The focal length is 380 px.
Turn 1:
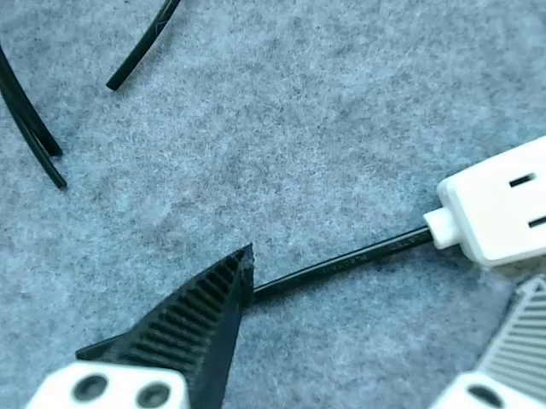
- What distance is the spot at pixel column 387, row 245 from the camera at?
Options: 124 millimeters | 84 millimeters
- 124 millimeters
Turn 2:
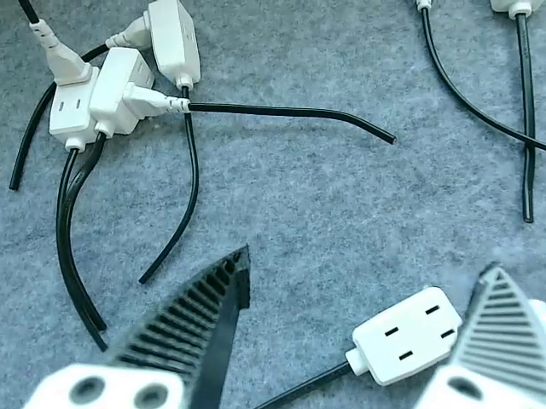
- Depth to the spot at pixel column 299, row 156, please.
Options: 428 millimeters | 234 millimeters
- 234 millimeters
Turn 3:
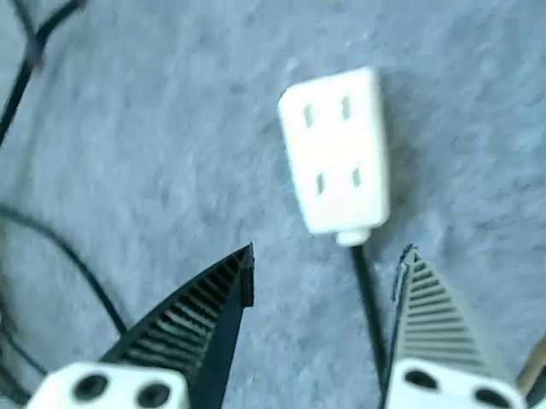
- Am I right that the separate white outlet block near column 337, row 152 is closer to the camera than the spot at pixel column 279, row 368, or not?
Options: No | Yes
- Yes
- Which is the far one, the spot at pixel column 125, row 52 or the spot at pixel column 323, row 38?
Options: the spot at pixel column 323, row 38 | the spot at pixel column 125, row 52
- the spot at pixel column 125, row 52
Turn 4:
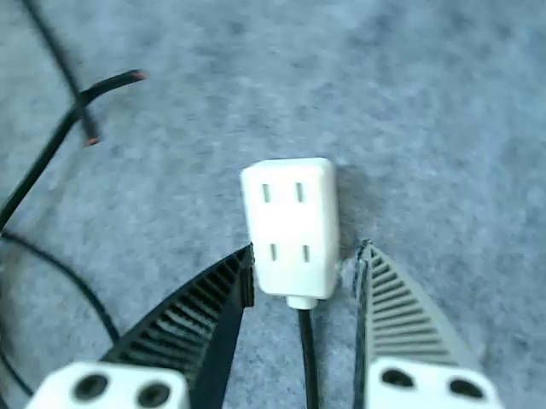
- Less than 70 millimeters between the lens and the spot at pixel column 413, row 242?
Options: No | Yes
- No
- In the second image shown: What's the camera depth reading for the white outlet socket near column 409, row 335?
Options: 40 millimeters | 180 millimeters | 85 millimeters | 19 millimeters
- 180 millimeters
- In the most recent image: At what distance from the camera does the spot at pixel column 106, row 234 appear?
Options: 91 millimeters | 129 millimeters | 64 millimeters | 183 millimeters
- 183 millimeters
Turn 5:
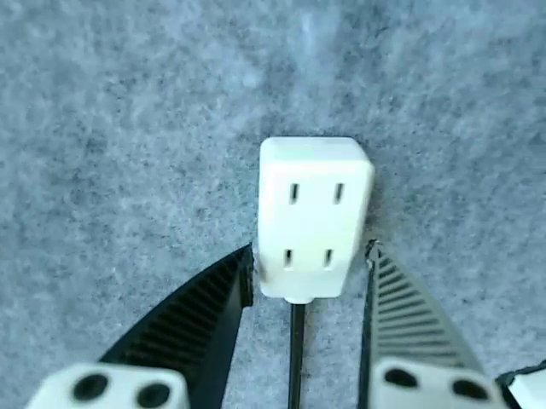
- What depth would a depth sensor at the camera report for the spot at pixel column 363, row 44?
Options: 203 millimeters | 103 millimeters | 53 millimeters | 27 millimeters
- 103 millimeters
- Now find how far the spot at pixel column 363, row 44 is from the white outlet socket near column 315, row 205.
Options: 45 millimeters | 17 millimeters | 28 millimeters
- 45 millimeters
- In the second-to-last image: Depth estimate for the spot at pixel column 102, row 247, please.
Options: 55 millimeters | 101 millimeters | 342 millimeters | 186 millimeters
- 186 millimeters
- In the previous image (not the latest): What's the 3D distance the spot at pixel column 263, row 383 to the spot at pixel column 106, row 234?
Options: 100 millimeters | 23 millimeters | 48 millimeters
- 100 millimeters
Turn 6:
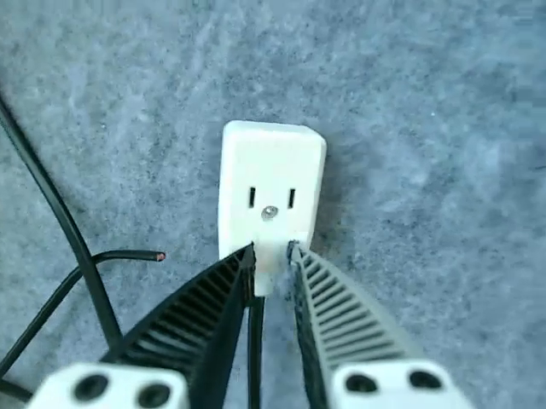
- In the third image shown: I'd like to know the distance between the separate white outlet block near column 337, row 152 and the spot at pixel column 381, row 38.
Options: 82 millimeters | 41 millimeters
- 41 millimeters
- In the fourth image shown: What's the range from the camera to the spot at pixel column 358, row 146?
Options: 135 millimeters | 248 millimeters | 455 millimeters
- 135 millimeters
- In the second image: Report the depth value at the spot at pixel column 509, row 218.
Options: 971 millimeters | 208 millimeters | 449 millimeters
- 208 millimeters
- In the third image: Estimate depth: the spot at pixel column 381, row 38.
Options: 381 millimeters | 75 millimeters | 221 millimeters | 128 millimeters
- 128 millimeters
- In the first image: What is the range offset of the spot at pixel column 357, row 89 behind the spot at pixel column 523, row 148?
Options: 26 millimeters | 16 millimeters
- 26 millimeters
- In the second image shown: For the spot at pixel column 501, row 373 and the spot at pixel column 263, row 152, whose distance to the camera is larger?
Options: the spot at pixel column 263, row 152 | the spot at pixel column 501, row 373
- the spot at pixel column 263, row 152
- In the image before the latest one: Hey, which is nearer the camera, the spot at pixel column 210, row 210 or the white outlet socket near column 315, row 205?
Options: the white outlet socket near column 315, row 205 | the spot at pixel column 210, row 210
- the white outlet socket near column 315, row 205
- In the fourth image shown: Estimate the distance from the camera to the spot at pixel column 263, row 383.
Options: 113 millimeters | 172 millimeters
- 172 millimeters
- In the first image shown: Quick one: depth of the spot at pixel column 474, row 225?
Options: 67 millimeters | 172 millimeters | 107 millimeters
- 107 millimeters
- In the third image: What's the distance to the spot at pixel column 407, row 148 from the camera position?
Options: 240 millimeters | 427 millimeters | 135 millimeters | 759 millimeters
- 135 millimeters
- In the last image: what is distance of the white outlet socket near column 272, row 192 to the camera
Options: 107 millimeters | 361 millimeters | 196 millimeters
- 107 millimeters
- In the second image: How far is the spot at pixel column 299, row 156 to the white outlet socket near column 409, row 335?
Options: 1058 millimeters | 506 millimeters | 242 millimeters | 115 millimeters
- 115 millimeters
